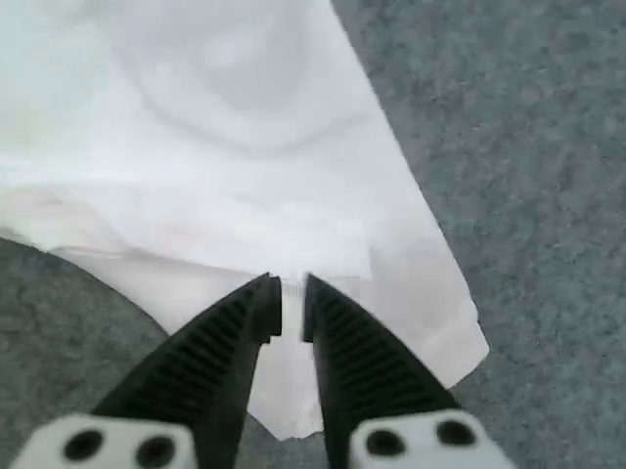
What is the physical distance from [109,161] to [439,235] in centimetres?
13.3

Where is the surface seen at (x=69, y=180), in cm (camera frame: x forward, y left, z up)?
(15.6, 8.3, 1.7)

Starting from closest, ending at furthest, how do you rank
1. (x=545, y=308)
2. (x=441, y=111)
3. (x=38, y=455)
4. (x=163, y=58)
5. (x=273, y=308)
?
(x=38, y=455) < (x=273, y=308) < (x=163, y=58) < (x=441, y=111) < (x=545, y=308)

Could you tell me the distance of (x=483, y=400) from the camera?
0.730 feet

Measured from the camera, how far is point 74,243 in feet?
0.530

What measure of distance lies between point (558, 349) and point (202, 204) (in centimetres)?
18.5

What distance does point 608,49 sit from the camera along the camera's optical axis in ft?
0.589

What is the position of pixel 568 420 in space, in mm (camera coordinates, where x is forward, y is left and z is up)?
(236, -138, -102)

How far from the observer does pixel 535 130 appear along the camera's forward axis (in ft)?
0.607

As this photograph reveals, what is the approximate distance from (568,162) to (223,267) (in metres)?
0.152

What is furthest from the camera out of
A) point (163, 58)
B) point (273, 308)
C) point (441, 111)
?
point (441, 111)

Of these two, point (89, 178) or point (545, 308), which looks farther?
point (545, 308)

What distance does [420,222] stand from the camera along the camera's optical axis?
18.6 cm

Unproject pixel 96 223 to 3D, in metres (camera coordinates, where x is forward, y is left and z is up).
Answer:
(0.160, 0.076, 0.002)

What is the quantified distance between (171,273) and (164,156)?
45mm

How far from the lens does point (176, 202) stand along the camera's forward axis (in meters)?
0.165

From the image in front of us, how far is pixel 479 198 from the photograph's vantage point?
190 mm

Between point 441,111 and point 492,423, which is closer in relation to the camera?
point 441,111

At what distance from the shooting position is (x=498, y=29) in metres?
0.170

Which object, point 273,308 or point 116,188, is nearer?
point 273,308

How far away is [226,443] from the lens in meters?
0.091

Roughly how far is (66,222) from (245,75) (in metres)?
0.082

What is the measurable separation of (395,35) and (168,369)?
13.8cm
